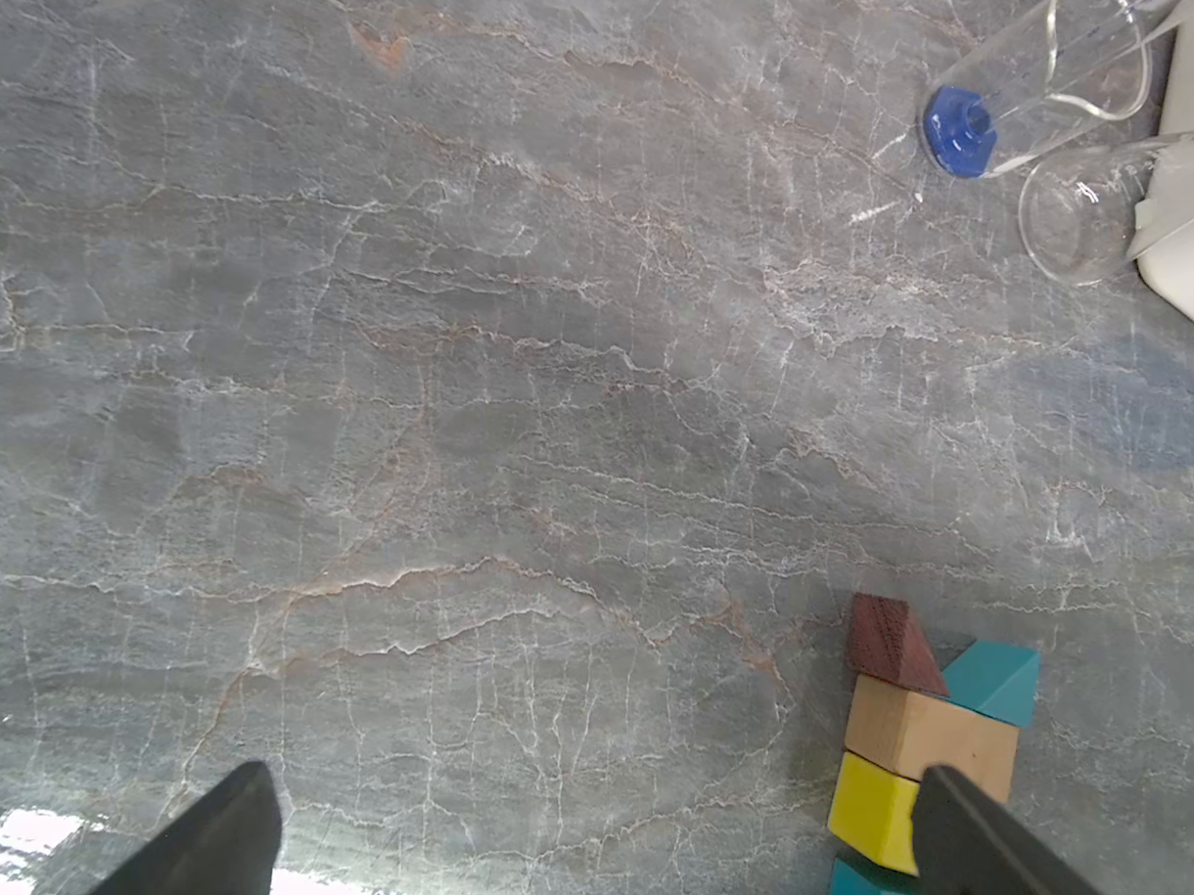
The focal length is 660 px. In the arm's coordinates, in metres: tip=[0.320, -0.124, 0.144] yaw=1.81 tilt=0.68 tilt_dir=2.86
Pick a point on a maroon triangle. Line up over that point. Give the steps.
Maroon triangle: pixel (887, 648)
Spot straight below the gripper: (436, 634)
Gap right in the picture ≈ 0.169 m
Gap up in the picture ≈ -0.012 m
Picture right, in the arm's axes = (cos(yaw), sin(yaw)) = (cos(1.81), sin(1.81)) = (-0.237, 0.972)
Picture up, in the arm's axes = (-sin(yaw), cos(yaw)) = (-0.972, -0.237)
Move = gap right * picture right + gap up * picture up = 0.169 * (-0.237, 0.972) + (-0.012) * (-0.972, -0.237) = (-0.028, 0.167) m
Target = tip + move = (0.320, -0.124) + (-0.028, 0.167) = (0.292, 0.043) m
Distance to move = sqrt((-0.028)^2 + 0.167^2) = 0.169 m
Lined up before moving (within 0.02 m)? 0.169 >= 0.02, so no
